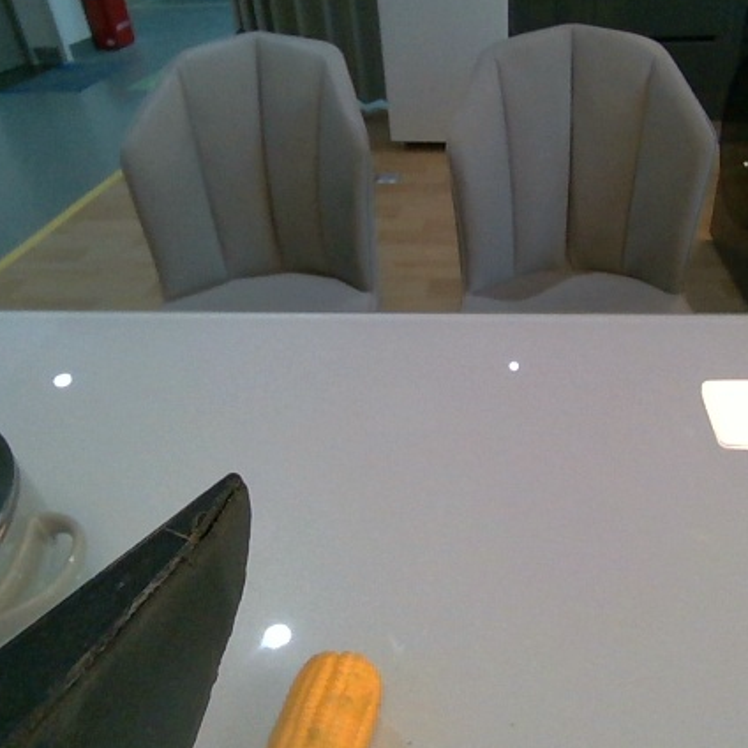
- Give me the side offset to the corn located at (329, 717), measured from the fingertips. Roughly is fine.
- 9cm to the left
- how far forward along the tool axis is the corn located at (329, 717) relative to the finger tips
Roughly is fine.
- roughly 14cm
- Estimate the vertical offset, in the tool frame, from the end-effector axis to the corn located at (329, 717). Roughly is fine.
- 28cm down
